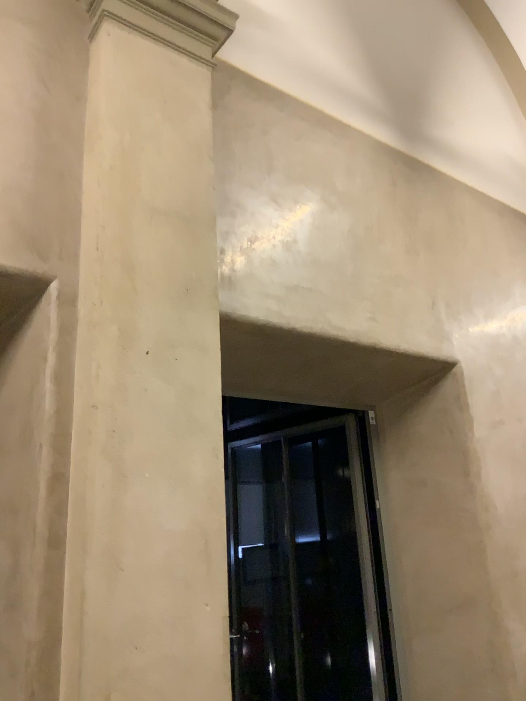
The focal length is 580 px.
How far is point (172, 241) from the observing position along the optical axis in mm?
2395

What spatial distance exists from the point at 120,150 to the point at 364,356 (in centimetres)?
173

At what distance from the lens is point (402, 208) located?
387 cm

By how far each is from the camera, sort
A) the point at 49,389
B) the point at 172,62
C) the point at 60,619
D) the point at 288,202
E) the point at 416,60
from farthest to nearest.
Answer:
the point at 416,60 → the point at 288,202 → the point at 172,62 → the point at 49,389 → the point at 60,619

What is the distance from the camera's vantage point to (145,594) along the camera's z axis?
191cm

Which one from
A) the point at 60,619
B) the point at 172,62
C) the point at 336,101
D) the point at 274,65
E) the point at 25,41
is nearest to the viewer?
the point at 60,619

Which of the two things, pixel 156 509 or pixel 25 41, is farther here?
pixel 25 41

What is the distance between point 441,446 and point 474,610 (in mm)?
951

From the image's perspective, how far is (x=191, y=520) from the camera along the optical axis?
207 centimetres

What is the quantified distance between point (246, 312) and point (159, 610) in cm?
138

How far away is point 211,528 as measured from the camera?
6.86 feet

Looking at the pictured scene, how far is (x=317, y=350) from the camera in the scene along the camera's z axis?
124 inches

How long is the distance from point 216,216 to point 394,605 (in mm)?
2595

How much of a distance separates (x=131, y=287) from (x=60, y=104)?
2.98 feet

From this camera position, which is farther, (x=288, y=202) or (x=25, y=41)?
(x=288, y=202)

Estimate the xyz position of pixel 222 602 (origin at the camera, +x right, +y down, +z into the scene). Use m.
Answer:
(-0.14, 0.93, 2.09)

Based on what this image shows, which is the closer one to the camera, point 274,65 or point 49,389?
point 49,389

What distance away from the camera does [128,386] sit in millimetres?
2102

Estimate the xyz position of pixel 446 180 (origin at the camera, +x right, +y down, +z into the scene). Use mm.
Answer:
(1374, -1208, 4320)

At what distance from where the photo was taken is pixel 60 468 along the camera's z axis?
2035mm

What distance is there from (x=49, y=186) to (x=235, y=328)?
3.37 feet

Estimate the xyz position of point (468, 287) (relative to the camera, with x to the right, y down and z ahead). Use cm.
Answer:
(145, -39, 406)

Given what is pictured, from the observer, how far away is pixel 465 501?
3506 millimetres
